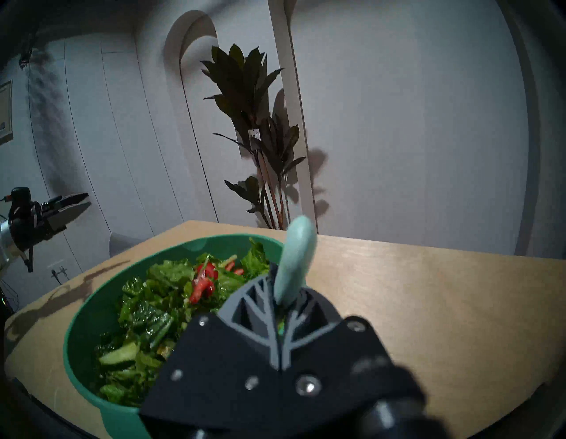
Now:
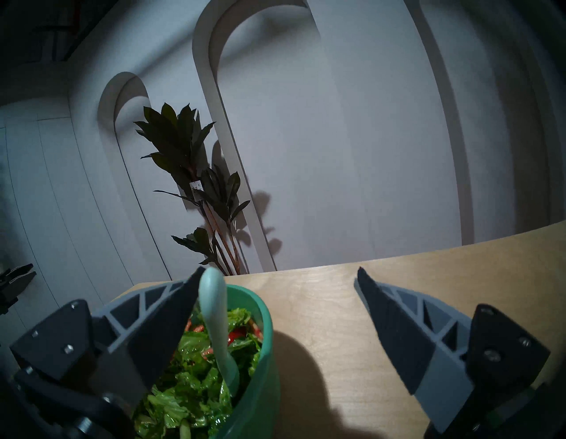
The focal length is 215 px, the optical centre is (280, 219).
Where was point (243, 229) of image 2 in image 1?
[293, 185]
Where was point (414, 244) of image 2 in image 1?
[468, 238]
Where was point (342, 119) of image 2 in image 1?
[422, 85]
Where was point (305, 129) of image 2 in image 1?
[379, 88]
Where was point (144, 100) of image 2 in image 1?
[212, 40]
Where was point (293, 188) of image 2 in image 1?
[353, 151]
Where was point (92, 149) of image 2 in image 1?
[156, 86]
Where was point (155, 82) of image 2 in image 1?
[225, 22]
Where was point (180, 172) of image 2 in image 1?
[240, 118]
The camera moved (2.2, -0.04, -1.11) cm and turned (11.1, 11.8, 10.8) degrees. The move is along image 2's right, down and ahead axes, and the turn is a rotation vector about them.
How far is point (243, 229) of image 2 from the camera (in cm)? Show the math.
Same point in image 1: (293, 185)
Lens distortion: small
With the camera's turn undone = (293, 185) rotated by (-11.1, -11.8, -10.8) degrees = (246, 229)
Disparity in x = 246 − 243 = 3 px, too small to triangulate
Depth ≈ 154.7 cm
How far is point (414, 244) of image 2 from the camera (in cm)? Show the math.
Same point in image 1: (468, 238)
Lens distortion: too large to triangulate
Depth ≈ 120.2 cm
